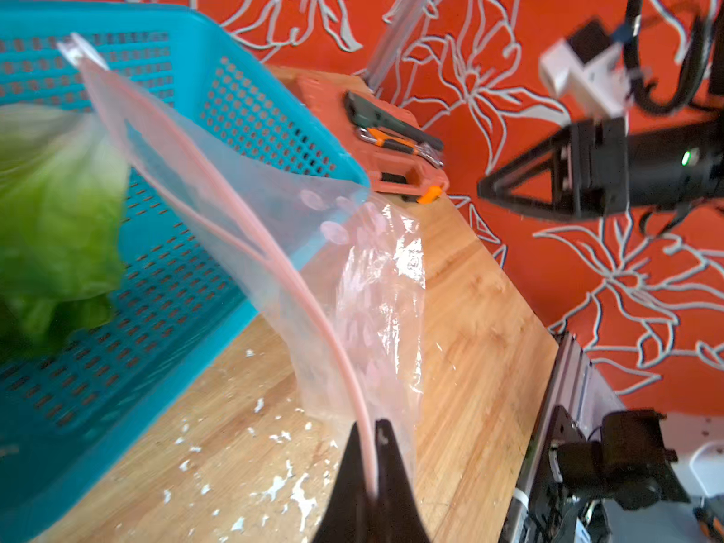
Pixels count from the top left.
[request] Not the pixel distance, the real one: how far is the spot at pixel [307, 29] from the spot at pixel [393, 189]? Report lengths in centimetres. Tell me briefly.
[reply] The spot at pixel [307, 29] and the spot at pixel [393, 189] are 33 centimetres apart.
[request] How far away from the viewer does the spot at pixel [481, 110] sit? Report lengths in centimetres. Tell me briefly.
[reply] From where the picture was taken, the spot at pixel [481, 110] is about 63 centimetres away.
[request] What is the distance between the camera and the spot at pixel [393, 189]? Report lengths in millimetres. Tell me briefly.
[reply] The depth of the spot at pixel [393, 189] is 490 millimetres.
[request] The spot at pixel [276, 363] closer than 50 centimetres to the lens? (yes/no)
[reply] Yes.
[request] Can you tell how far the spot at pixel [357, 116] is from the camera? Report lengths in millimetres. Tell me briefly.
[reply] From the lens, the spot at pixel [357, 116] is about 462 millimetres away.
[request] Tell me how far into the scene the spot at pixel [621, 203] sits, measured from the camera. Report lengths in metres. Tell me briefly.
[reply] The depth of the spot at pixel [621, 203] is 0.21 metres.
